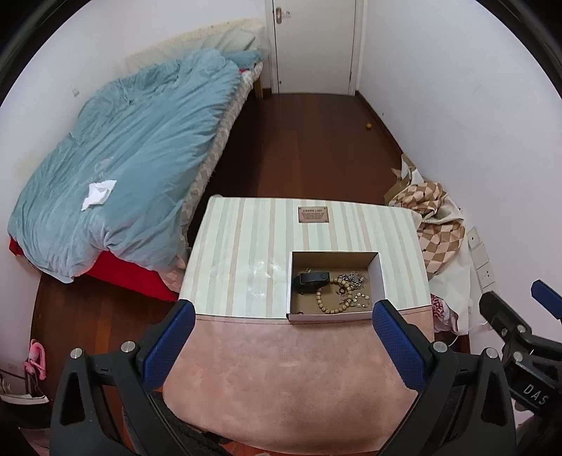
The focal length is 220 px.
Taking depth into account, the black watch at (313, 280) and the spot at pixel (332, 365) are 17 centimeters apart.
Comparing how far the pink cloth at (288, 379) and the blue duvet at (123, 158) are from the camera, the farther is the blue duvet.
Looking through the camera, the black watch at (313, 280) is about 39 centimeters away.
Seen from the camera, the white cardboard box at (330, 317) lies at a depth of 37 centimeters.
